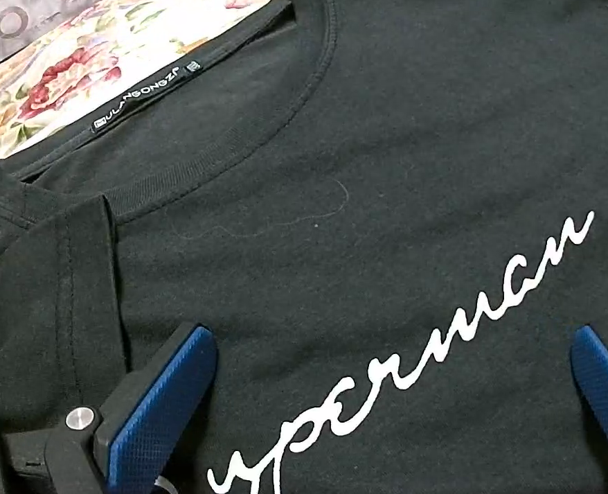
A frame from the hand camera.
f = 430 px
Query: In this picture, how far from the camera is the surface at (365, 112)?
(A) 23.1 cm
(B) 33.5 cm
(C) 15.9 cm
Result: (C) 15.9 cm
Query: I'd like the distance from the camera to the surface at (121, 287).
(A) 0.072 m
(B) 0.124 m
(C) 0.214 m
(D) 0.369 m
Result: (B) 0.124 m
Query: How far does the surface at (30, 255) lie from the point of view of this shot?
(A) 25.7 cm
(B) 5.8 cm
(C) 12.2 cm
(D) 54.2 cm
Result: (C) 12.2 cm
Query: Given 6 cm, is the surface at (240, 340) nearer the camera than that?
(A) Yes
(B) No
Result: (B) No
